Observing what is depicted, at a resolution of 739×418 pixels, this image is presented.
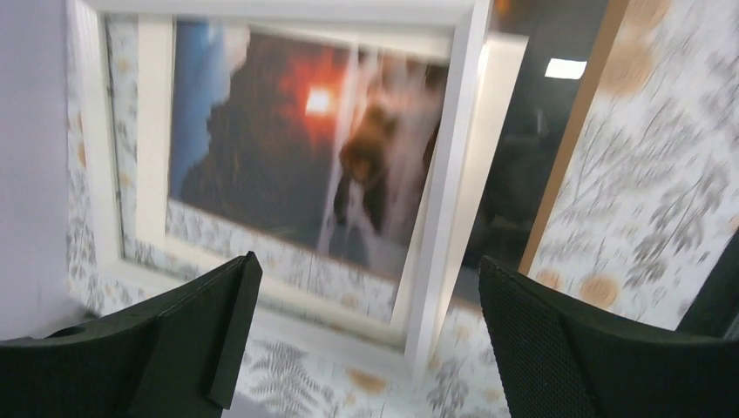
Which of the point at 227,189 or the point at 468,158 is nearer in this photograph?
the point at 468,158

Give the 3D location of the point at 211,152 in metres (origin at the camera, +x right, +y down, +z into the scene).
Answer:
(-0.178, -0.067, 0.414)

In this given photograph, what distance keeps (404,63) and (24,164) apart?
0.486 meters

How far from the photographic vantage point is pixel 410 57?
320 millimetres

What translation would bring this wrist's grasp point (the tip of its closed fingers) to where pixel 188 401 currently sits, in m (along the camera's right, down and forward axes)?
(-0.043, 0.028, -0.057)

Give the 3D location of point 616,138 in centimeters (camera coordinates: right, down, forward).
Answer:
(18.6, -5.7, 28.2)

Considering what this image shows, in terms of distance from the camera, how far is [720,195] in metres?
0.267

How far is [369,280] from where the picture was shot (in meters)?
0.381

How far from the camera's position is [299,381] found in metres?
0.445

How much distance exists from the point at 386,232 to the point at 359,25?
0.618 feet

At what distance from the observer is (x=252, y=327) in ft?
1.468

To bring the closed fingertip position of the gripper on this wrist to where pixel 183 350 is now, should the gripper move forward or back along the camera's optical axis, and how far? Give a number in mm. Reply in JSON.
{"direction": "back", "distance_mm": 60}

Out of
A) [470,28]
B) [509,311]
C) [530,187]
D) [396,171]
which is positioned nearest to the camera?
[509,311]

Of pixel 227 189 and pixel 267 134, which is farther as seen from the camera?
pixel 227 189

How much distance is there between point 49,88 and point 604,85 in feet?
1.985

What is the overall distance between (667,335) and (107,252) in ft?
1.937

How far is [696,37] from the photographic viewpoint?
25.3 centimetres

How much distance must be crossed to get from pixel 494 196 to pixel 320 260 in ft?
0.617

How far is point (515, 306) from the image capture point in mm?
106

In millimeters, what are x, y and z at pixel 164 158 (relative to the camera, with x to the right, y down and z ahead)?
(-245, -64, 440)

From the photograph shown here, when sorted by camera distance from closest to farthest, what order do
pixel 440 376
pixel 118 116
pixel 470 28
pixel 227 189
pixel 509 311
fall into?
pixel 509 311 < pixel 470 28 < pixel 440 376 < pixel 227 189 < pixel 118 116

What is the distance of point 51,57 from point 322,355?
0.486 metres

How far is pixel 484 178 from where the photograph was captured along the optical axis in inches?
12.59

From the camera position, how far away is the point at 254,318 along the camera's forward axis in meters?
0.443

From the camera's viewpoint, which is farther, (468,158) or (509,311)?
(468,158)

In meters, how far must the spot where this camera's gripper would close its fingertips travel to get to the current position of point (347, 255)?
0.236

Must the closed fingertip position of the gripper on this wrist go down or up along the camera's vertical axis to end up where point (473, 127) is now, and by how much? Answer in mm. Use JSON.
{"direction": "up", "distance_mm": 90}
